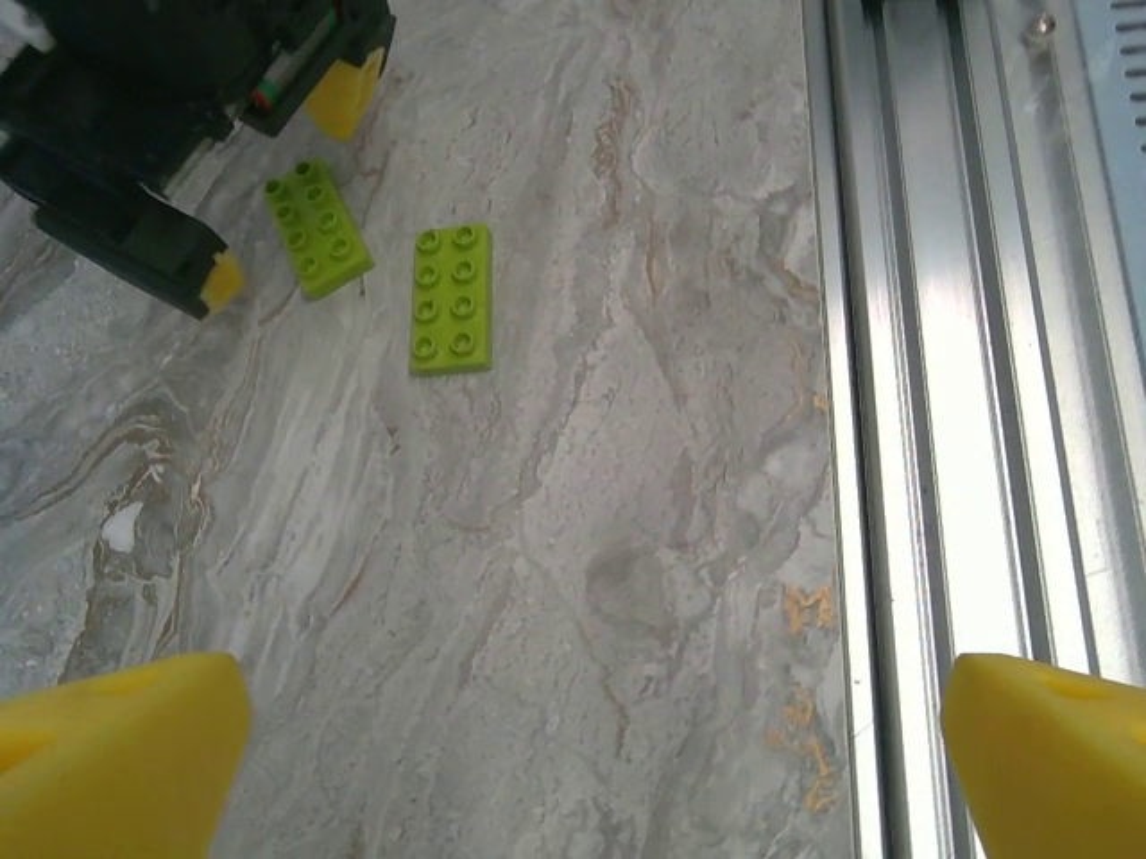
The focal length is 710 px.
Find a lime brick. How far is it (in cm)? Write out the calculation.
Position in the image: (328, 251)
Edge pixels: (285, 242), (347, 212)
Apparent size = √((347 - 285)² + (242 - 212)²) = 69 px
Actual size ≈ 3.0 cm
Distance = focal length · actual size / apparent size = 710 · 3.0 / 69 = 30.9 cm
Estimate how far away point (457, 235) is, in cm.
29.0
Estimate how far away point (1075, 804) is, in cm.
6.9
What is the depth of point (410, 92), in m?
0.34
